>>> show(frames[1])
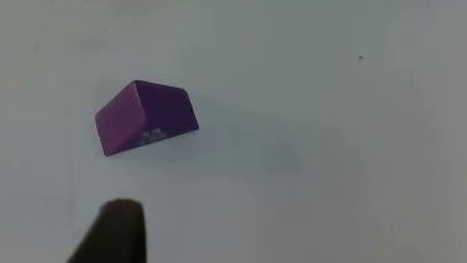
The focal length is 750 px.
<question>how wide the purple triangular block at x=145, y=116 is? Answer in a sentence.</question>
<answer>The estimated width of the purple triangular block at x=145, y=116 is 39 millimeters.</answer>
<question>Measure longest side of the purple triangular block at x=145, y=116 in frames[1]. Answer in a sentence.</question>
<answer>Taking its longest dimension, the purple triangular block at x=145, y=116 in frames[1] measures about 58 millimeters.</answer>
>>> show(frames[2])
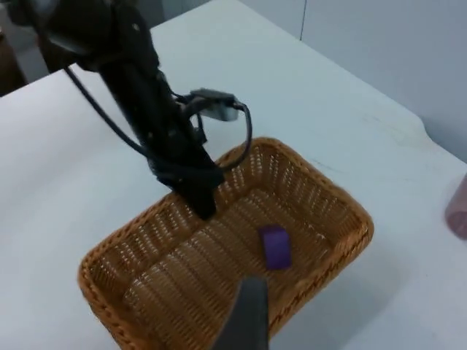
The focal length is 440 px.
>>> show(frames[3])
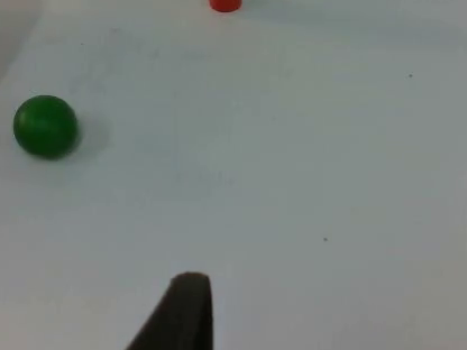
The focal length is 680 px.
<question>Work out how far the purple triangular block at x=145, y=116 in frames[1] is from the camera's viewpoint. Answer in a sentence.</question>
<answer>The depth of the purple triangular block at x=145, y=116 in frames[1] is 421 millimeters.</answer>
